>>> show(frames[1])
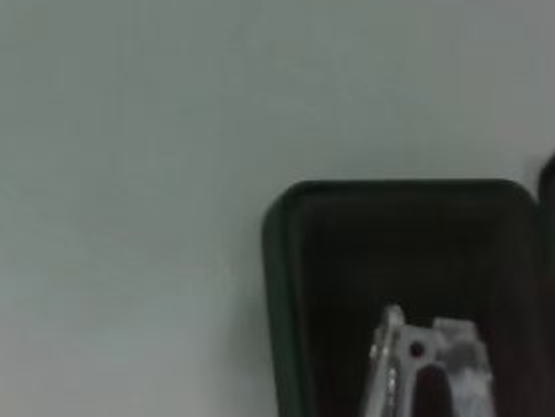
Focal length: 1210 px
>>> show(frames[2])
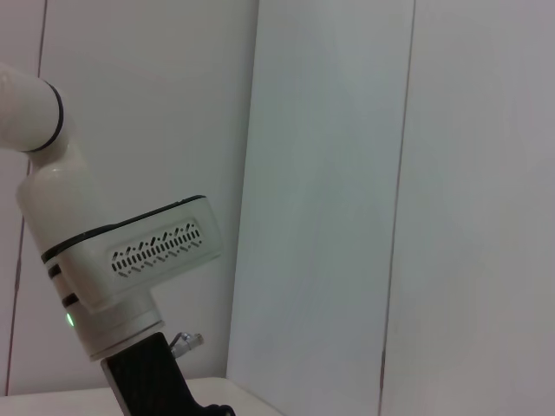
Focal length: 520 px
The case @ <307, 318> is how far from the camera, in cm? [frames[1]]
25.6 cm
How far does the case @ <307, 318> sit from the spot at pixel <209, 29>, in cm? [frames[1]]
7.1 cm
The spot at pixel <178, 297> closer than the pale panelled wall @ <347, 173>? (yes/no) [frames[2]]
no
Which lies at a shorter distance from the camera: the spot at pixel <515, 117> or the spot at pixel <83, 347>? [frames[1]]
the spot at pixel <83, 347>
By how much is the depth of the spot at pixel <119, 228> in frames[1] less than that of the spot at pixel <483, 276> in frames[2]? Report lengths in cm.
27.0 cm
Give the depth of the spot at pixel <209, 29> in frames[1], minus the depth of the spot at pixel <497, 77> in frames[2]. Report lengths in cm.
-25.5 cm
